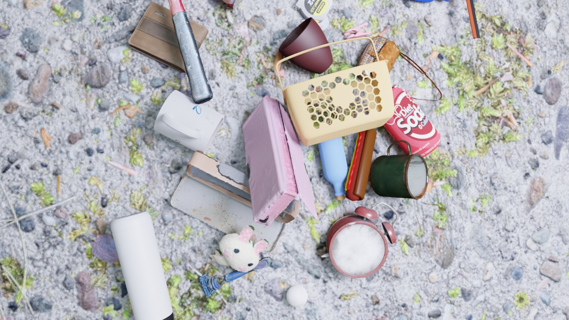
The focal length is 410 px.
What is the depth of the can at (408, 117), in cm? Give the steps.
Endpoints: (392, 88), (437, 146)
True span ≈ 14.7 cm
Span in the image = √((437 − 392)² + (146 − 88)²) = 73 px
Depth = focal length × true span ÷ span in the image = 410 × 14.7 ÷ 73 = 82.6 cm
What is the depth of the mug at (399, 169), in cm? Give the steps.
Endpoints: (400, 140), (399, 198)
True span ≈ 11.0 cm
Span in the image = √((400 − 399)² + (198 − 140)²) = 58 px
Depth = focal length × true span ÷ span in the image = 410 × 11.0 ÷ 58 = 77.8 cm
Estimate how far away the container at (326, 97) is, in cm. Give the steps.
Endpoints: (285, 103), (389, 75)
True span ≈ 19.3 cm
Span in the image = √((389 − 285)² + (103 − 75)²) = 108 px
Depth = focal length × true span ÷ span in the image = 410 × 19.3 ÷ 108 = 73.3 cm
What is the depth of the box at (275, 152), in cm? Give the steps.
Endpoints: (265, 96), (281, 213)
True span ≈ 20.6 cm
Span in the image = √((281 − 265)² + (213 − 96)²) = 118 px
Depth = focal length × true span ÷ span in the image = 410 × 20.6 ÷ 118 = 71.6 cm
